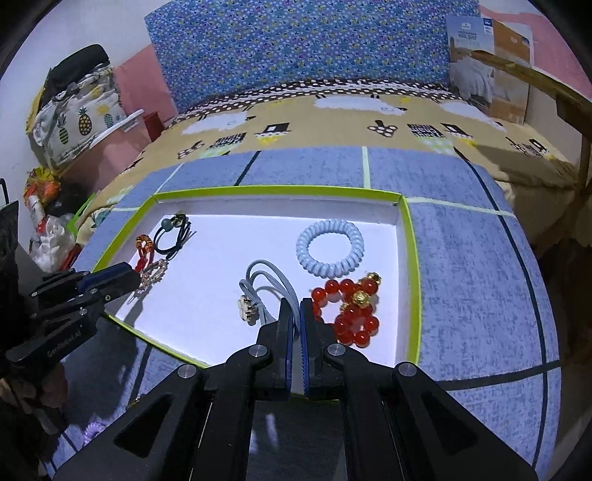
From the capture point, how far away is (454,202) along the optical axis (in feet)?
0.62

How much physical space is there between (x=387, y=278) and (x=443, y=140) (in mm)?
506

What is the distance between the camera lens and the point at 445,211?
0.18 metres

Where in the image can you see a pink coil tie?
(93, 429)

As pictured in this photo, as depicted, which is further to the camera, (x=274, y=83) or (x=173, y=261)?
(x=274, y=83)

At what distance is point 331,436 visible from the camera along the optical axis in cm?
9.2

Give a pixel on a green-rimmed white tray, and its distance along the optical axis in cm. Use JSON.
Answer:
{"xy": [413, 266], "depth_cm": 12.4}

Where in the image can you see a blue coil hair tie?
(330,247)

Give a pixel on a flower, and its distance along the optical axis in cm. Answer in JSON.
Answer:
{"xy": [248, 310], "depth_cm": 14.3}

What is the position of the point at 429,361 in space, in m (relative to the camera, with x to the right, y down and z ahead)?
(0.082, 0.068, 0.108)

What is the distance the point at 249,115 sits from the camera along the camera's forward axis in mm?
740

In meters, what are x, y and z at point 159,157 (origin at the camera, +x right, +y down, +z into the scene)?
(-0.449, -0.301, 0.618)

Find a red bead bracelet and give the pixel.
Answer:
(352, 311)

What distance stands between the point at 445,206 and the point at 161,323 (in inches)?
11.03

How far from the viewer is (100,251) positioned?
240 millimetres

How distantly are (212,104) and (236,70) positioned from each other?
24.8 cm

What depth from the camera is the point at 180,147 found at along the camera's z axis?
0.64m

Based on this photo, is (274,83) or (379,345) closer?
(379,345)

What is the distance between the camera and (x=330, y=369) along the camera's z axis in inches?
2.80

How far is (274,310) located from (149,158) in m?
0.80

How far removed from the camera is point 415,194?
0.673ft

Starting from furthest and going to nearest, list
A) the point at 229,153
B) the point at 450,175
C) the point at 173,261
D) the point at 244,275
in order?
1. the point at 229,153
2. the point at 450,175
3. the point at 173,261
4. the point at 244,275
